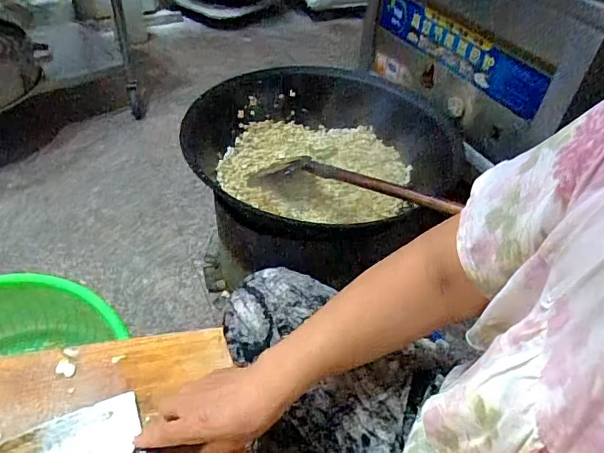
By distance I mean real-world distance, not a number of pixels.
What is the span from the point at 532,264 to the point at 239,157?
84.2cm

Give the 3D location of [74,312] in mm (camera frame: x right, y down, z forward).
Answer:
(-409, 155, 825)

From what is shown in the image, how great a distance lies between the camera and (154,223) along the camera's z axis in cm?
123.8

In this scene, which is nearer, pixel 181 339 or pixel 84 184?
pixel 181 339

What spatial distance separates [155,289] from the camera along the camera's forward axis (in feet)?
3.522

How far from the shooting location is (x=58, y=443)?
47.4cm

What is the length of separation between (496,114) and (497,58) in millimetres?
134

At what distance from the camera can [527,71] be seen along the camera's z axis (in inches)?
34.50

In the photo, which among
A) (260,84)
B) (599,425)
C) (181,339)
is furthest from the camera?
(260,84)

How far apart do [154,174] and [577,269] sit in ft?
4.210

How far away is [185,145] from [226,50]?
126.1 centimetres

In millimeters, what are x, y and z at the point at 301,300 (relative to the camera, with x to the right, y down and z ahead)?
(-1, 86, 532)

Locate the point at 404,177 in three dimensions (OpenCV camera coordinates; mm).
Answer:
(241, -116, 1079)

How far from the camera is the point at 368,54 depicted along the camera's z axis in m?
1.276

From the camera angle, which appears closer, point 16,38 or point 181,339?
point 181,339

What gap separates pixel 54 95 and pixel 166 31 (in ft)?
2.604

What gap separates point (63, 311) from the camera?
81.5 cm

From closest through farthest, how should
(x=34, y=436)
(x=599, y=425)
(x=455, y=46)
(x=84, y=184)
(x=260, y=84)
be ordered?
(x=599, y=425) → (x=34, y=436) → (x=455, y=46) → (x=260, y=84) → (x=84, y=184)

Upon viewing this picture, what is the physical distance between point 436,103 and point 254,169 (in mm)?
449

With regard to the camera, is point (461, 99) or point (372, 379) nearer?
point (372, 379)

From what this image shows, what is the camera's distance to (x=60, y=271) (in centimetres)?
109.0

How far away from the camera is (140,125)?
152.9 centimetres

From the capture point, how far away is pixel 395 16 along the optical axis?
1247 mm
